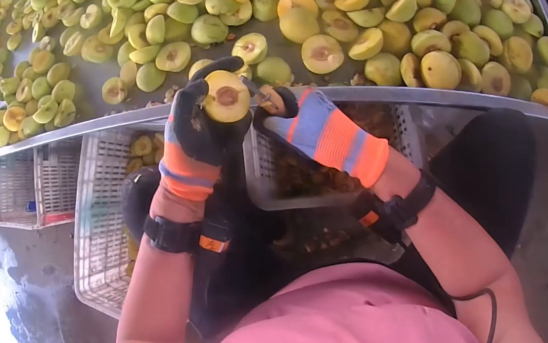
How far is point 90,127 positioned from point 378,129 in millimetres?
661

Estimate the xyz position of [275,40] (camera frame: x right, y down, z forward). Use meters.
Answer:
(0.007, -0.218, 0.474)

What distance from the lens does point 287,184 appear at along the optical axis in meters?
0.798

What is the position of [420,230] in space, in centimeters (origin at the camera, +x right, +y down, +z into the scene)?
(15.4, 5.5, 28.6)

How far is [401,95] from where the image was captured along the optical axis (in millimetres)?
385

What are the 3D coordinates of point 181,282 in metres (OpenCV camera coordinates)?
(-0.108, 0.131, 0.331)

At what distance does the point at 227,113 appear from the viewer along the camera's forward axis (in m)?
0.326

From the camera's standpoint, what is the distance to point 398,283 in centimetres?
35.6

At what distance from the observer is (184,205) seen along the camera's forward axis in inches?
12.74

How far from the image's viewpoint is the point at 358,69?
0.435 m

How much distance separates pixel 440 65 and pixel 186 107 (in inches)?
13.43

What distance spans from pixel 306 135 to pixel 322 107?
0.035 m

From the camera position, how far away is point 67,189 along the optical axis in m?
0.882

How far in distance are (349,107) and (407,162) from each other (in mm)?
503

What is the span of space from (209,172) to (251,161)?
285mm

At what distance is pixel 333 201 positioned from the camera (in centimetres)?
59.2

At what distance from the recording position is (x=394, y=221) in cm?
30.2
